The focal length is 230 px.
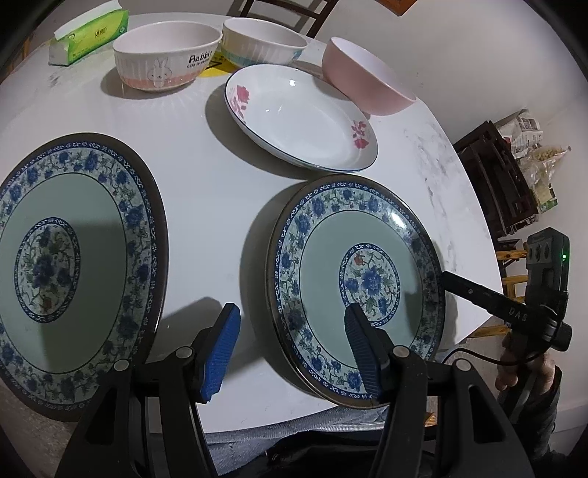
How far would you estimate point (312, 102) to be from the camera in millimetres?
235

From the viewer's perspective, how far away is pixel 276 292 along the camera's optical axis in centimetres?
13.1

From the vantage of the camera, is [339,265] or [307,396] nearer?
[307,396]

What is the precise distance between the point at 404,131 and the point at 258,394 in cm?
45.7

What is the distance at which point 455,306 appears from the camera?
251 mm

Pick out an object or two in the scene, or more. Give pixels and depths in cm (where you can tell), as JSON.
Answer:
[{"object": "green tissue pack", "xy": [92, 33]}, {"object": "worktop", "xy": [205, 191], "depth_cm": 15.4}, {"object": "pink bowl", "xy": [363, 81], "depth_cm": 20.1}, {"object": "rabbit bowl", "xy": [166, 54]}, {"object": "white flowered plate", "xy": [301, 118], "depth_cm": 22.3}]

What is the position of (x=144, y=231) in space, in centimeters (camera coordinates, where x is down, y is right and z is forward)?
(-1.1, -8.9, 11.4)

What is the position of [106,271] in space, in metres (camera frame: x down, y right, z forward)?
(0.013, -0.113, 0.103)

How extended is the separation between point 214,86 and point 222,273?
207mm

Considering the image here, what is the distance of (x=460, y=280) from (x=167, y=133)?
1.000ft

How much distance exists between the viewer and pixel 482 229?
0.410m

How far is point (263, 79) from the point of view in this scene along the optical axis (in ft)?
0.659

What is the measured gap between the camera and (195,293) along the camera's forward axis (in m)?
0.130

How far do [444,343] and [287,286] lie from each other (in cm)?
22.6

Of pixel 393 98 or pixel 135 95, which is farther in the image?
pixel 393 98

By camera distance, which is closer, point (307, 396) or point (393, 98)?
point (307, 396)

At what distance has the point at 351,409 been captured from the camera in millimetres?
159

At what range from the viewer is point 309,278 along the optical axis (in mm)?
158
